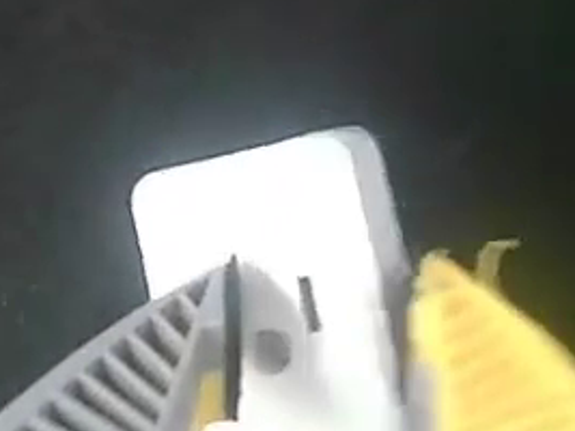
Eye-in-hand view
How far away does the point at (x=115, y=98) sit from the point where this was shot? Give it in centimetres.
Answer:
about 15.2 cm
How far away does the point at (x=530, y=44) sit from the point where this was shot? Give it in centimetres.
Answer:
about 14.0 cm
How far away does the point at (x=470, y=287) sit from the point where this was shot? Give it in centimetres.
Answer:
about 12.0 cm
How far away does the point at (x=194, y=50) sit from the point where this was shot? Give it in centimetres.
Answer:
about 14.9 cm
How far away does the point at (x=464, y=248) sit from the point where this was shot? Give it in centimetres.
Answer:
about 14.6 cm
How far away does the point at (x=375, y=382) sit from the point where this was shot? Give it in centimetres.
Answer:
about 13.0 cm
